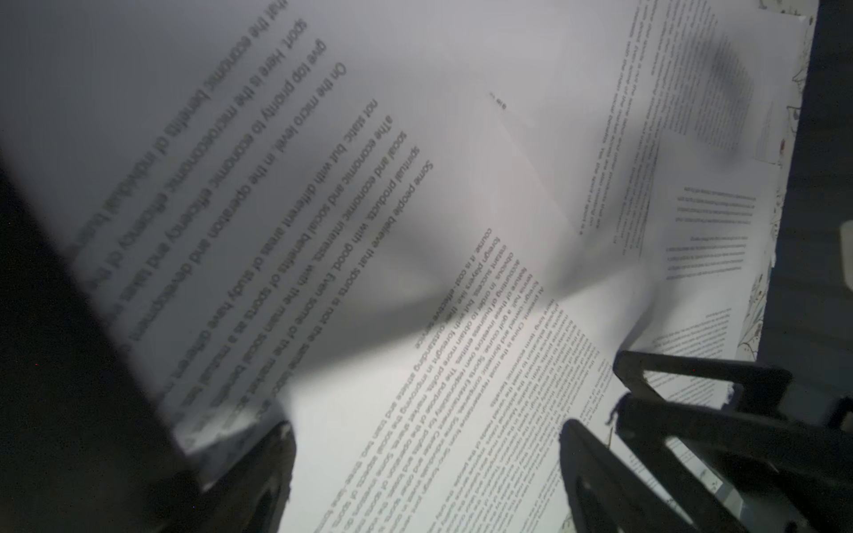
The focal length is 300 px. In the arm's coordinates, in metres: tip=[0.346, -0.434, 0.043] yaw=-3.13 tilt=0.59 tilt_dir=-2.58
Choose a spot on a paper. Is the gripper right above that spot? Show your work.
Paper: at (315, 239)
Spot straight below the gripper: (391, 396)
Gap right in the image: about -0.024 m
Gap up in the image: about 0.058 m
Image right, in the arm's axes = (cos(yaw), sin(yaw)) = (cos(-3.13), sin(-3.13)) = (-1.000, -0.012)
Image up, in the arm's axes = (-sin(yaw), cos(yaw)) = (0.012, -1.000)
Move = gap right * image right + gap up * image up = -0.024 * (-1.000, -0.012) + 0.058 * (0.012, -1.000) = (0.025, -0.058) m
Target = tip + move = (0.346, -0.434) + (0.025, -0.058) = (0.371, -0.492) m
Length of the move = sqrt(0.025^2 + (-0.058)^2) = 0.063 m
Lined up (within 0.02 m)? 0.063 >= 0.02, so no
